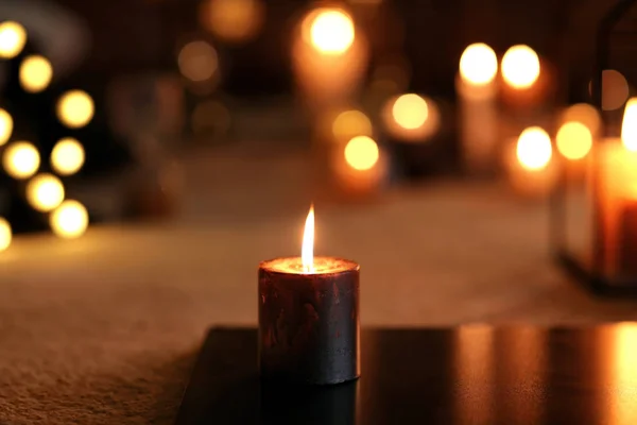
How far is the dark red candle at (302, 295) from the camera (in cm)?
106.3
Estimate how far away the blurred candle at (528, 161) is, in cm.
245.1
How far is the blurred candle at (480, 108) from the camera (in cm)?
305.4
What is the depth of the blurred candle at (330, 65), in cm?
459.2
